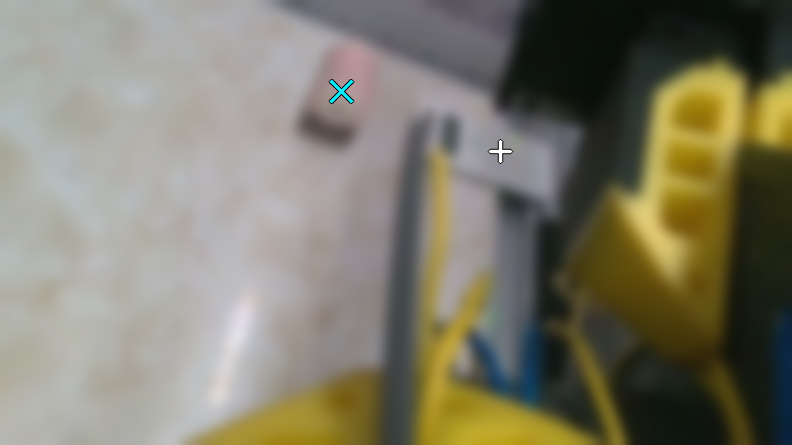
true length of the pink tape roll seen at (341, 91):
3 in
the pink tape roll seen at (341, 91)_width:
2 in
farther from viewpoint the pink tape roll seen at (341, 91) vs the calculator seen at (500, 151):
the calculator
